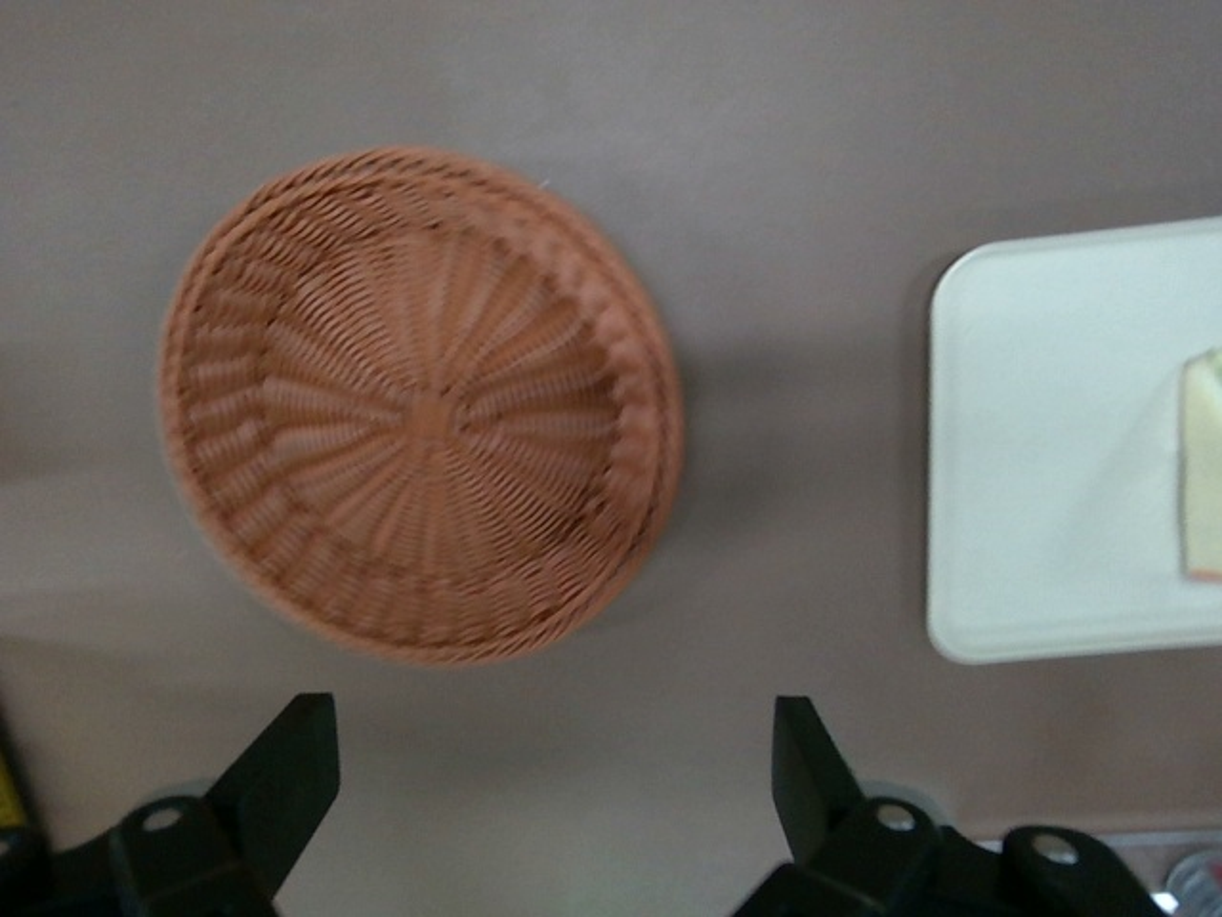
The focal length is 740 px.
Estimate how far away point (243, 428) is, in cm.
44.5
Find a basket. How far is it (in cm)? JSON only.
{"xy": [421, 405], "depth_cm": 44.8}
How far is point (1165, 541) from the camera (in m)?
0.47
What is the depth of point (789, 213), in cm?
41.9
